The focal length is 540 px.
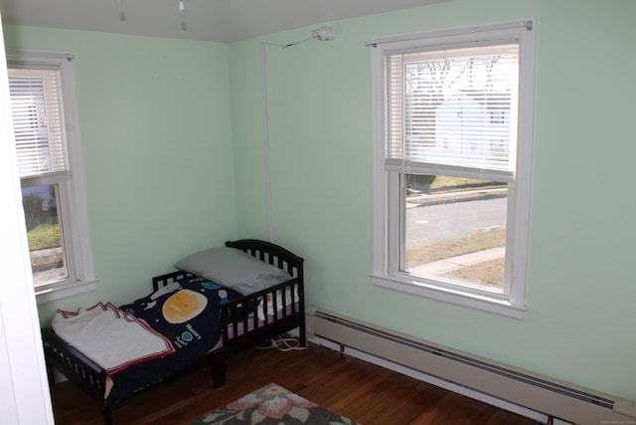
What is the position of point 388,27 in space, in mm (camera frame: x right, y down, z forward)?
(429, -1132, 3285)

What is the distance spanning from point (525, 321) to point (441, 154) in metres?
1.06

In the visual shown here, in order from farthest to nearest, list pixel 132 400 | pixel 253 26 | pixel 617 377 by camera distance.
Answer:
pixel 253 26 > pixel 132 400 > pixel 617 377

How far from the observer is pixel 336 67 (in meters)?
3.62

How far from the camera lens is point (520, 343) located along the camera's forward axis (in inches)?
119

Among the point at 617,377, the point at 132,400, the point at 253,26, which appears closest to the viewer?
the point at 617,377

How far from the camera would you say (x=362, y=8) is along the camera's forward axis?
3.33 m

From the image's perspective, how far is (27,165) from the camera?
11.0 ft

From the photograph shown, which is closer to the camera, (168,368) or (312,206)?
(168,368)

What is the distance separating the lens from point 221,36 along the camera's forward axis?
4191 millimetres

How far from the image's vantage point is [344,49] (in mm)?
3547

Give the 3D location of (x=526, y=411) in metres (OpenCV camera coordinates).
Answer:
(1.17, 1.12, 3.02)

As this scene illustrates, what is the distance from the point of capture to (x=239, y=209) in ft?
14.8

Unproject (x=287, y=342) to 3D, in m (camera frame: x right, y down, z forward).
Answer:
(-0.23, 0.99, 4.10)

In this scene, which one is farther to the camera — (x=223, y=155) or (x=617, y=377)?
(x=223, y=155)

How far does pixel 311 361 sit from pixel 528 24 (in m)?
2.53

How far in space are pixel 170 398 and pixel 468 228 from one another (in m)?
2.12

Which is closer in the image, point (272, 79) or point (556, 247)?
point (556, 247)

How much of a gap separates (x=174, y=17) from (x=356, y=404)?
2874 millimetres

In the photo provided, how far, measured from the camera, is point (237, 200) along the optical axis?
4512mm

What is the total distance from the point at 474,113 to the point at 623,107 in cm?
78

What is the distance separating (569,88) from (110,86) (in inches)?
112

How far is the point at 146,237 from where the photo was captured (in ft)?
13.0
